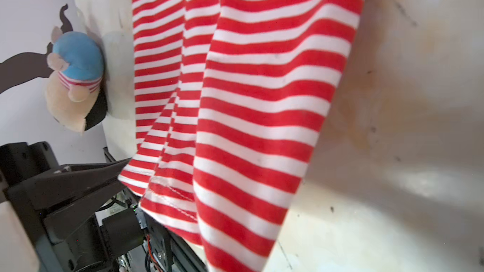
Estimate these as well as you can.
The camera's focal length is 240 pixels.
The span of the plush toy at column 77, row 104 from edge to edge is 9.4cm.
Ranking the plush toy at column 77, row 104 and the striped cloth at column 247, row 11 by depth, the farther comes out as the plush toy.
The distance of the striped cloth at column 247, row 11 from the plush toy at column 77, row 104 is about 41.3cm.
